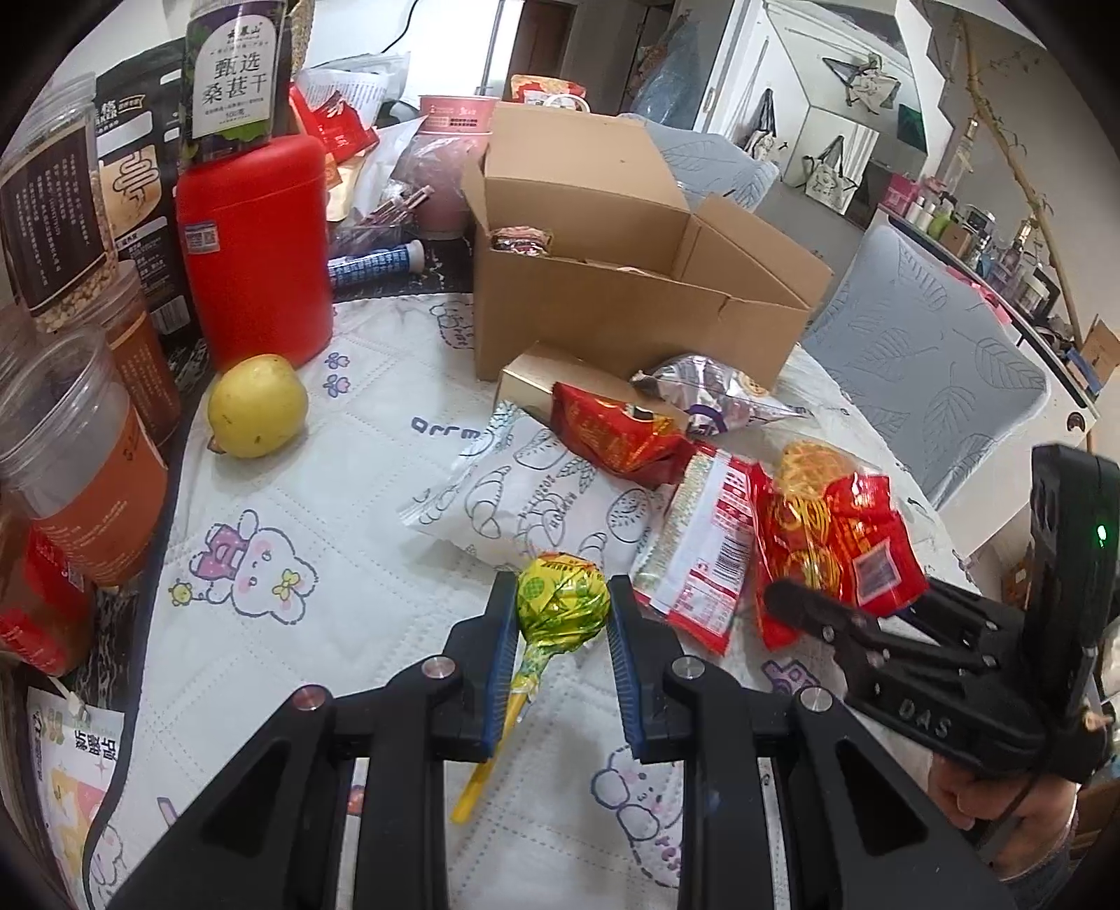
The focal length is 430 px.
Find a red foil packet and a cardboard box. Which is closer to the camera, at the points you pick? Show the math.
Red foil packet: at (635, 444), depth ~ 17.6 cm
Cardboard box: at (729, 273), depth ~ 35.7 cm
Comparison: 17.6 < 35.7
Closer to the camera: red foil packet
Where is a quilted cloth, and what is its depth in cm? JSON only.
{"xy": [293, 576], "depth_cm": 16.2}
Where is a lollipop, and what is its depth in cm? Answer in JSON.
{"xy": [561, 592], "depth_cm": 10.5}
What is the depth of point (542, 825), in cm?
11.9
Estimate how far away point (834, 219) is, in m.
1.554
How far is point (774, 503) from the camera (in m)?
0.186
